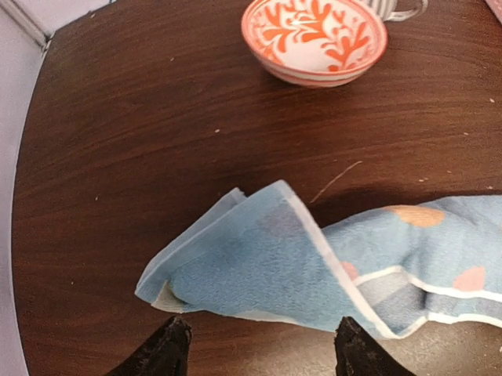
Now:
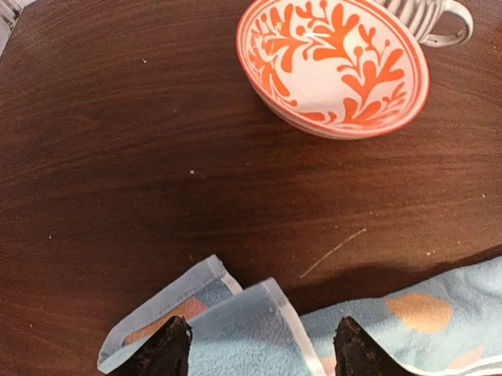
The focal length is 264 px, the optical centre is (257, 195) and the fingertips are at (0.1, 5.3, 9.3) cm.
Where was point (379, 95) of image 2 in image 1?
[354, 58]
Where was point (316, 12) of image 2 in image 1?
[298, 6]
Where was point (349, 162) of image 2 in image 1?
[339, 112]
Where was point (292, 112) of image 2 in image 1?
[290, 73]
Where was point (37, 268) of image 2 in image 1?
[83, 226]
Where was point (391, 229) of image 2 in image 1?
[383, 160]
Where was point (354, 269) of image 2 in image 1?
[356, 194]
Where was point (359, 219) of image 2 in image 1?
[354, 154]
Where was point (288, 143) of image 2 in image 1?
[289, 103]
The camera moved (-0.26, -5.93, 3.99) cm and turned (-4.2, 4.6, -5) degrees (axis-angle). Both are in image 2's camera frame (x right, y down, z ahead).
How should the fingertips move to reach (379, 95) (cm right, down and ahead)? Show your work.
In image 1: (354, 58)
Lens distortion: too large to triangulate
Depth by eye ≈ 15.6 cm
Right of the camera ≈ 8.2 cm
Down from the camera ≈ -6.8 cm
Offset = (right, down, depth) - fingertips = (8.2, -6.8, 15.6) - (0.1, 5.3, 9.3) = (8.1, -12.1, 6.3) cm
Between the fingers? no
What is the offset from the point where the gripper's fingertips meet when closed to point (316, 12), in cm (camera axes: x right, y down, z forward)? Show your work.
In image 1: (298, 6)
Lens distortion: too large to triangulate
Depth by eye ≈ 15.1 cm
Right of the camera ≈ 4.1 cm
Down from the camera ≈ -12.9 cm
Offset = (right, down, depth) - fingertips = (4.1, -12.9, 15.1) - (0.1, 5.3, 9.3) = (4.0, -18.2, 5.8) cm
Between the fingers? no
